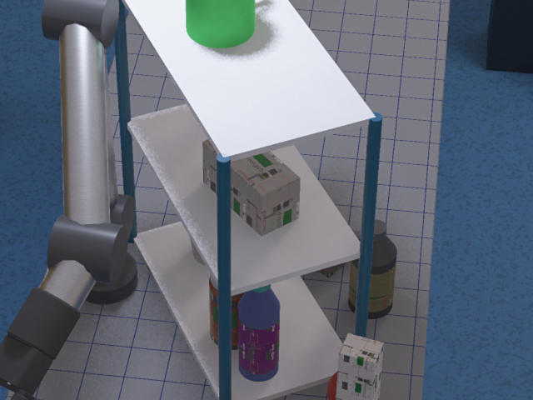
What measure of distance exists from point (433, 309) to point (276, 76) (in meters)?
1.693

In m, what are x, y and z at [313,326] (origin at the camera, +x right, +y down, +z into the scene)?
(0.066, 0.178, 2.347)

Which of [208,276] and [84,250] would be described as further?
[208,276]

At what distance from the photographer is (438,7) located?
9.652 ft

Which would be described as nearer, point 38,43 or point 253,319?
point 253,319

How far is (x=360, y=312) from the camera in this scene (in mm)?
2205

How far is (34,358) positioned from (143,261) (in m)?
0.543

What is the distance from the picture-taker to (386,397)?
7.425 feet

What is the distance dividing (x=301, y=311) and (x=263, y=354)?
15.4 cm

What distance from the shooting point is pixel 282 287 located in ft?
7.885

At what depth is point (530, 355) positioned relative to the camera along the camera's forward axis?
356.0 cm

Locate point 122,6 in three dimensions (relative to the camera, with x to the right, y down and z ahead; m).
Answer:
(-0.190, -0.256, 2.199)

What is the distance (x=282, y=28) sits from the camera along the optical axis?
2.124 m

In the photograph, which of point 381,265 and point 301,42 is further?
point 381,265

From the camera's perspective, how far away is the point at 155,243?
8.100 ft

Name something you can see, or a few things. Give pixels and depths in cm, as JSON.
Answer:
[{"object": "bottle", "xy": [378, 275], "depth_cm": 231.4}]

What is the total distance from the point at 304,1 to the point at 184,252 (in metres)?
0.682

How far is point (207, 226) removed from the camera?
7.129ft
